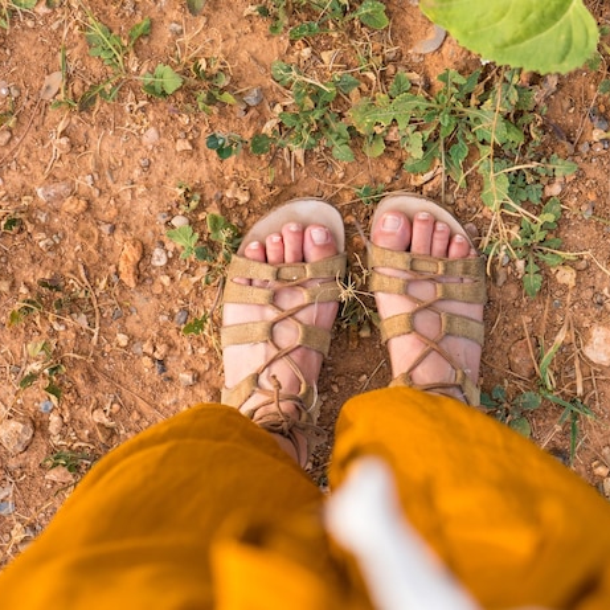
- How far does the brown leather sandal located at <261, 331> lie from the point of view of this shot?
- 0.881 m
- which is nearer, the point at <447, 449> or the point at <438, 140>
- the point at <447, 449>
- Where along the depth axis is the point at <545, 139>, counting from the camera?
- 0.857 m
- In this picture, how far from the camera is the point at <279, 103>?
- 0.861 m
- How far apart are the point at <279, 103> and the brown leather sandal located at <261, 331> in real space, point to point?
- 0.195 m
